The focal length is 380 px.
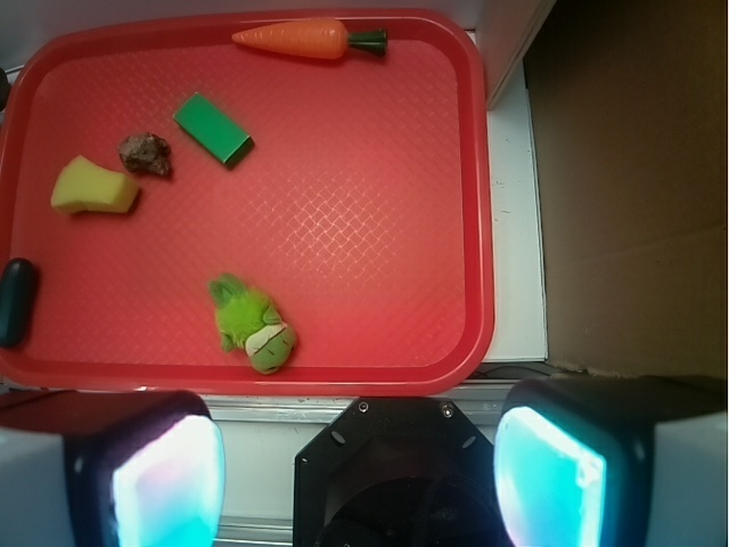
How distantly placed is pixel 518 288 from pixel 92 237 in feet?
1.15

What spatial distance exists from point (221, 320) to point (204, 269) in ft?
0.15

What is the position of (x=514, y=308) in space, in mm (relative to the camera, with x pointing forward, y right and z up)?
(290, 131, -23)

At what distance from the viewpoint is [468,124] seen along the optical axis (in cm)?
29.3

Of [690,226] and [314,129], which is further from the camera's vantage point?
[314,129]

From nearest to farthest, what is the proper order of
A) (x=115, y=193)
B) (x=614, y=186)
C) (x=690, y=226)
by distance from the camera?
(x=690, y=226), (x=614, y=186), (x=115, y=193)

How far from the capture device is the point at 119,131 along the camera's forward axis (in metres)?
0.31

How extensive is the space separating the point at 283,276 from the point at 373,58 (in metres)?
0.20

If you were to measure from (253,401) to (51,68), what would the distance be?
35.4cm

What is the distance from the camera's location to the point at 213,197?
0.991ft

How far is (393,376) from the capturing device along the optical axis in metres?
0.28

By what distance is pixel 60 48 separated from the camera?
0.31 m

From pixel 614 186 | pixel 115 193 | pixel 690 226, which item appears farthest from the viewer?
pixel 115 193

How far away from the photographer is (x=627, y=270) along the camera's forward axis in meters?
0.21

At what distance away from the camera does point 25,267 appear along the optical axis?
0.29 m

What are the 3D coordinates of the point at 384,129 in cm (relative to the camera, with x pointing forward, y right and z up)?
(30.3, 3.1, 12.2)

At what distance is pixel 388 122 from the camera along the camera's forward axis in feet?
0.99

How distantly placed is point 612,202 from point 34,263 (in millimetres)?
437

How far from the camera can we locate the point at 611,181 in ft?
0.71

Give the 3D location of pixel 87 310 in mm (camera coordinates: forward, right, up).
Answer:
(298, -213, -26)

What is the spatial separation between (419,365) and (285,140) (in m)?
0.21

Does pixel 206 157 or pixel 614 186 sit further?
pixel 206 157

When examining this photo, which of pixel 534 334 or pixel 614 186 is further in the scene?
pixel 534 334
